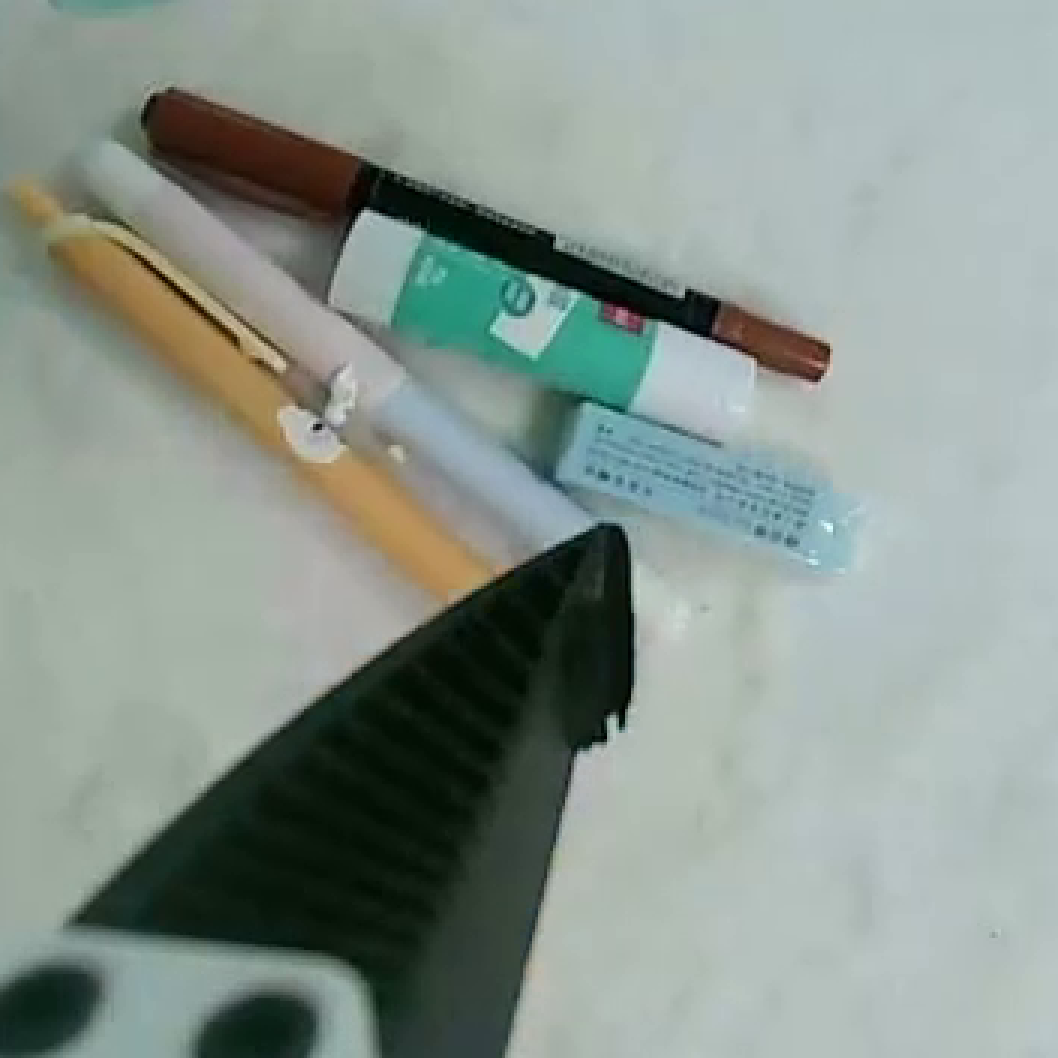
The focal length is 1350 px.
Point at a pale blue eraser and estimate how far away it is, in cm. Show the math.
Location: (704, 485)
Opposite edges: (553, 432), (855, 534)
Apparent size = √((855 - 553)² + (534 - 432)²) = 319 px
Physical size ≈ 6.4 cm
Distance = focal length × physical size / apparent size = 1350 × 6.4 / 319 = 27.1 cm
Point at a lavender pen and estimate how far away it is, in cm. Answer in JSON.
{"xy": [374, 410], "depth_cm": 25.0}
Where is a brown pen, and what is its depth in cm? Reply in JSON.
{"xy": [452, 214], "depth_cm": 25.7}
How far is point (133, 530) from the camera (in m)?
0.24
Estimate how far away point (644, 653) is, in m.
0.26
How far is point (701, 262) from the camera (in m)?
0.28
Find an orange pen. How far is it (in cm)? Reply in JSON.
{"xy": [223, 365], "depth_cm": 24.5}
